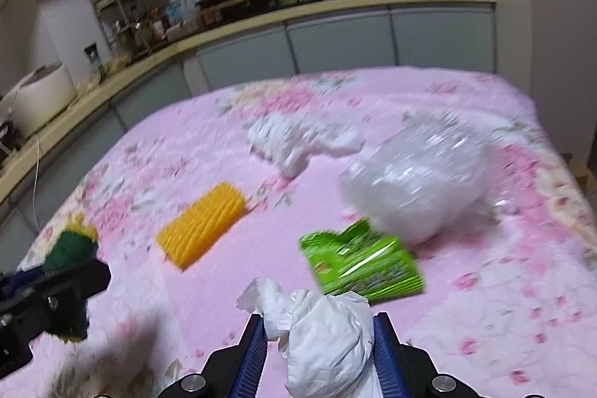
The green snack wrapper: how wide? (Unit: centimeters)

5.4 cm

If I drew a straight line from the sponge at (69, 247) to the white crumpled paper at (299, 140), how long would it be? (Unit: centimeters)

21.1 cm

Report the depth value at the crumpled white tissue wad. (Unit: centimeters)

10.0 cm

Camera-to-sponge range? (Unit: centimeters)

13.3 cm

